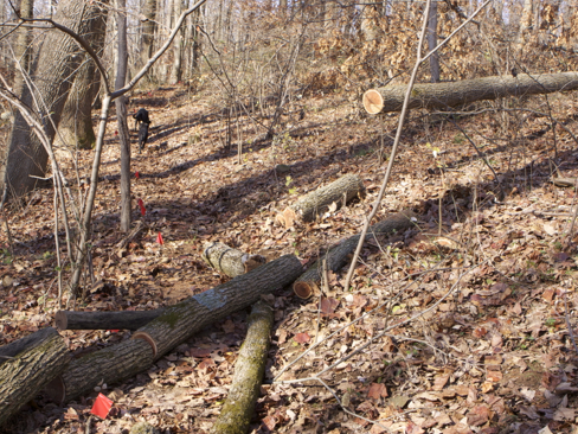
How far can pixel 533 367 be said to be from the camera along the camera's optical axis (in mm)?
3271

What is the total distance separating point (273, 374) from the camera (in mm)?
3864

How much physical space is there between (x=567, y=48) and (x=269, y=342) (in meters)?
8.66

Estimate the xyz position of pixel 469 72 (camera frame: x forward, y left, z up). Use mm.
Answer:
(9225, -3363, 2679)

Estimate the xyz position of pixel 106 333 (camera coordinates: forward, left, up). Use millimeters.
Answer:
(4497, 1661, -1059)

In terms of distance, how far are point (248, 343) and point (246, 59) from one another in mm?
9543

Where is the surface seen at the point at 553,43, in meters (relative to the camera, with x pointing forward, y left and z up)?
(9.63, -5.15, 3.37)

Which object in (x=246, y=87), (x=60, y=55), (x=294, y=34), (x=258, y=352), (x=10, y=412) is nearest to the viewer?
(x=10, y=412)

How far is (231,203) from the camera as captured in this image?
8.08 meters

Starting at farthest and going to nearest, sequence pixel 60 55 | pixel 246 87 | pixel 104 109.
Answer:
pixel 246 87, pixel 60 55, pixel 104 109

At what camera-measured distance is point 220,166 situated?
1023cm

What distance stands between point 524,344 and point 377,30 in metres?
7.91

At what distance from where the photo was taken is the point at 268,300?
4.82m

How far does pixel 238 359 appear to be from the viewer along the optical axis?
390cm

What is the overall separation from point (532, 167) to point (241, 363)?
16.3ft

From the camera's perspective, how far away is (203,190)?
897 cm

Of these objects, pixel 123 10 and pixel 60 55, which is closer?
pixel 123 10

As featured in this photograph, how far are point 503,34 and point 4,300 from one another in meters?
7.97

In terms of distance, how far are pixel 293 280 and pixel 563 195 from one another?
3.24m

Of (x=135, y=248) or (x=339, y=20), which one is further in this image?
(x=339, y=20)

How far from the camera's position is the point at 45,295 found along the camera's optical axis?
4.99 metres

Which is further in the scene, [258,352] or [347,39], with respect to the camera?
[347,39]

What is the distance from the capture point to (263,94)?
11798 mm
